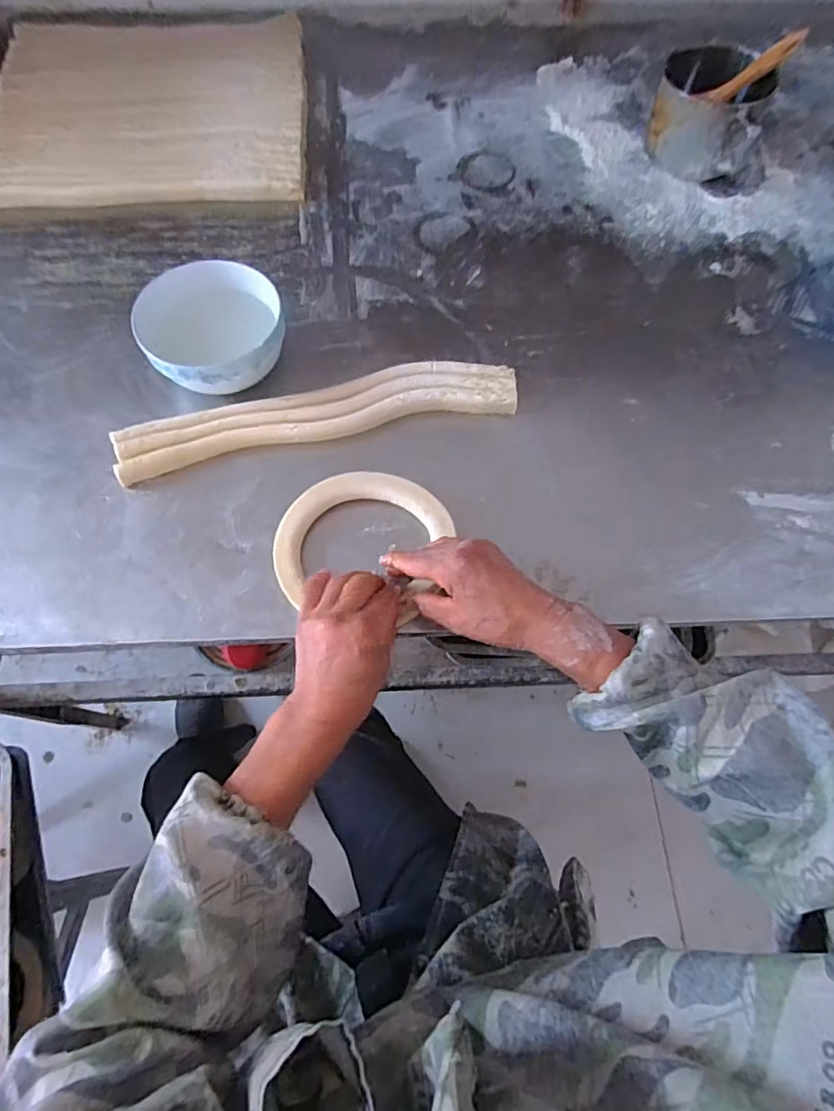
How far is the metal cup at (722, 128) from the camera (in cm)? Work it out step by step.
Edge pixels: (735, 46), (684, 180)
True span ≈ 19.7 cm
Span in the image = √((735 - 684)² + (180 - 46)²) = 143 px
Focal length ≈ 550 px
Distance from the camera = focal length · true span / span in the image = 550 · 19.7 / 143 = 75.8 cm
